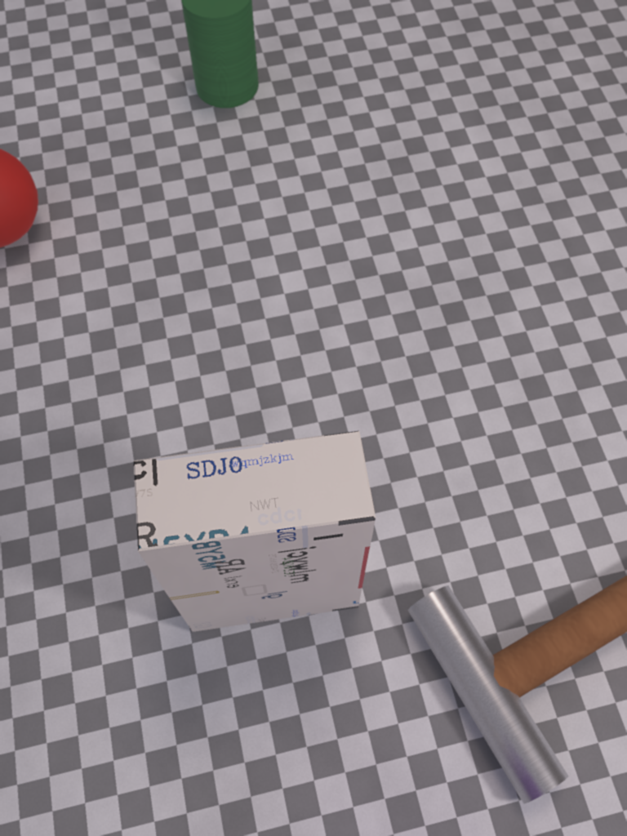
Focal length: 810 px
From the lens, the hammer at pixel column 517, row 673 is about 0.42 meters away.
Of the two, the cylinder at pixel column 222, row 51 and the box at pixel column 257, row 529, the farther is the cylinder.
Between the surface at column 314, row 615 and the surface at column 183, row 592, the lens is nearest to the surface at column 183, row 592.
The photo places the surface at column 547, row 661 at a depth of 0.42 meters.
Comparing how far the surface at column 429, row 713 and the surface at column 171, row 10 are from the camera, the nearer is the surface at column 429, row 713.
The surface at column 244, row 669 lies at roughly 0.45 meters from the camera.
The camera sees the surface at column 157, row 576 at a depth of 0.35 meters.
